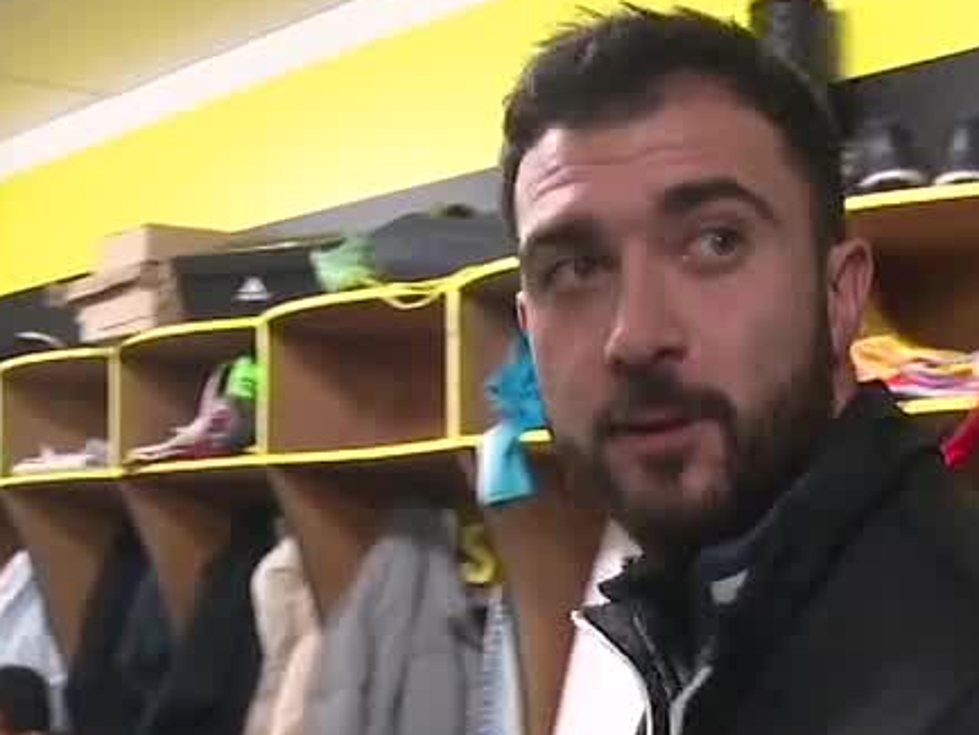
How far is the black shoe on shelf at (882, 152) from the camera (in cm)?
224.8
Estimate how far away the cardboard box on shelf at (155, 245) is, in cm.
350.6
